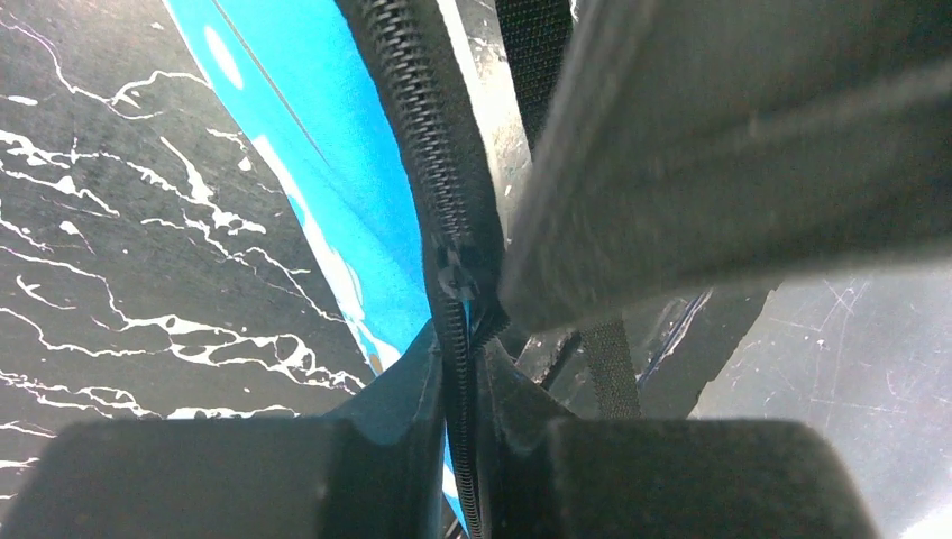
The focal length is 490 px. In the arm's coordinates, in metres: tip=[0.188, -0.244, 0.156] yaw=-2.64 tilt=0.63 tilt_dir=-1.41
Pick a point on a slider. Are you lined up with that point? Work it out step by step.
Slider: at (455, 270)
Going straight down, the gripper lands at: (406, 237)
Offset right in the image ≈ -0.010 m (measured in the arm's xy plane; from this camera angle, the point appears right of the landing spot)
Offset up in the image ≈ 0.032 m (measured in the arm's xy plane; from this camera angle, the point appears below the landing spot)
Image right, in the arm's axes = (cos(yaw), sin(yaw)) = (cos(-2.64), sin(-2.64)) = (-0.877, -0.481)
Image up, in the arm's axes = (-sin(yaw), cos(yaw)) = (0.481, -0.877)
Move = offset right · image right + offset up · image up = -0.010 · (-0.877, -0.481) + 0.032 · (0.481, -0.877) = (0.024, -0.023) m
Goal = tip + move = (0.188, -0.244) + (0.024, -0.023) = (0.212, -0.267) m
Length of the move = √(0.024² + (-0.023)²) = 0.033 m
Lined up (within 0.02 m)? 0.033 ≥ 0.02, so no
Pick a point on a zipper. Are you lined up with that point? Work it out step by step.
Zipper: at (410, 112)
Going straight down, the gripper lands at: (406, 237)
Offset right in the image ≈ -0.020 m
Offset up in the image ≈ 0.062 m
Image right, in the arm's axes = (cos(yaw), sin(yaw)) = (cos(-2.64), sin(-2.64)) = (-0.877, -0.481)
Image up, in the arm's axes = (-sin(yaw), cos(yaw)) = (0.481, -0.877)
Move = offset right · image right + offset up · image up = -0.020 · (-0.877, -0.481) + 0.062 · (0.481, -0.877) = (0.047, -0.045) m
Goal = tip + move = (0.188, -0.244) + (0.047, -0.045) = (0.235, -0.289) m
Length of the move = √(0.047² + (-0.045)²) = 0.065 m
Lined up (within 0.02 m)? 0.065 ≥ 0.02, so no
